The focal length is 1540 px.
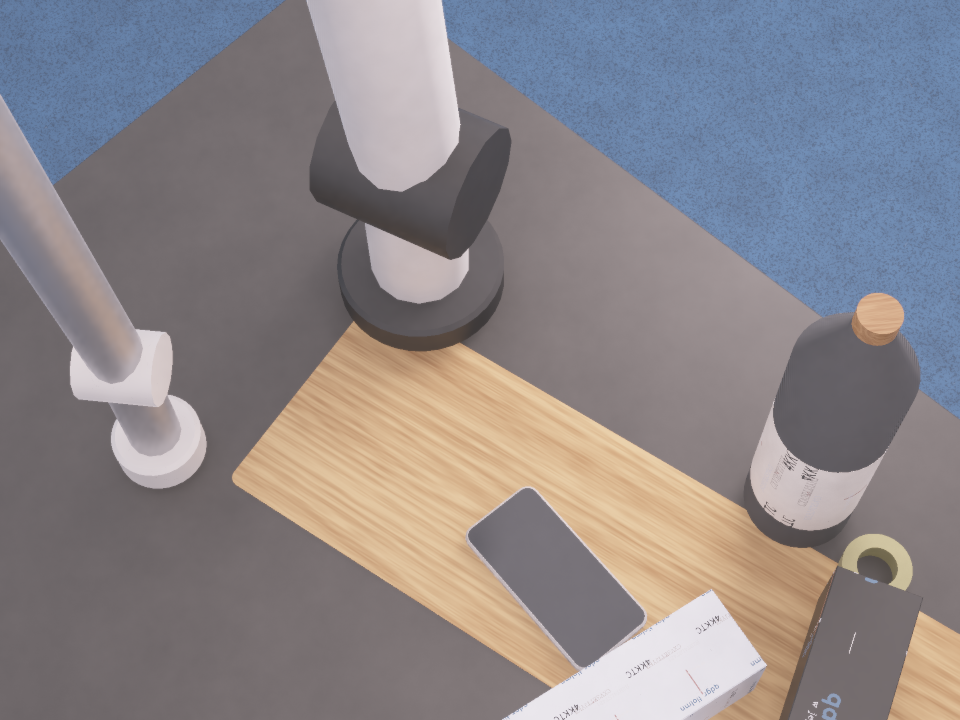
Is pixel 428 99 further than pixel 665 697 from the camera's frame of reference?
No

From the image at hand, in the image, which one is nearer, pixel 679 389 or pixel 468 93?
pixel 679 389

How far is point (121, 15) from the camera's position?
8.271 ft

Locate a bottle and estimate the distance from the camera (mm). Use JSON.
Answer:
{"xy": [831, 422], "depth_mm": 1032}

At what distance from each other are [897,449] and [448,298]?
395 mm

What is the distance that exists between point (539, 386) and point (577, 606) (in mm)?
199

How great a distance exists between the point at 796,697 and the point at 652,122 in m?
1.446

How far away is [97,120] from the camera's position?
2425 millimetres

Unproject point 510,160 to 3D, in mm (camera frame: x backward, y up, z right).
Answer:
(-1410, 183, 28)

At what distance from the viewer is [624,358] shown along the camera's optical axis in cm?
131.6

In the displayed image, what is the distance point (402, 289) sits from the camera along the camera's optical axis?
128.7cm

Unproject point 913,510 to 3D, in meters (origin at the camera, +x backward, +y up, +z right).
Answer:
(-1.249, -0.122, 0.352)

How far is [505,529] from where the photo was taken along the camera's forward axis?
4.058ft

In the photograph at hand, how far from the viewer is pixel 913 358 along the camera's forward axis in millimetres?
1034

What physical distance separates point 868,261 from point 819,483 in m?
1.239

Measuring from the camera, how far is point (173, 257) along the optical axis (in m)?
1.368

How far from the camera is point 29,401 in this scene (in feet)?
4.283

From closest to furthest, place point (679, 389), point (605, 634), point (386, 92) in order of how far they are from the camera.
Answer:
point (386, 92), point (605, 634), point (679, 389)
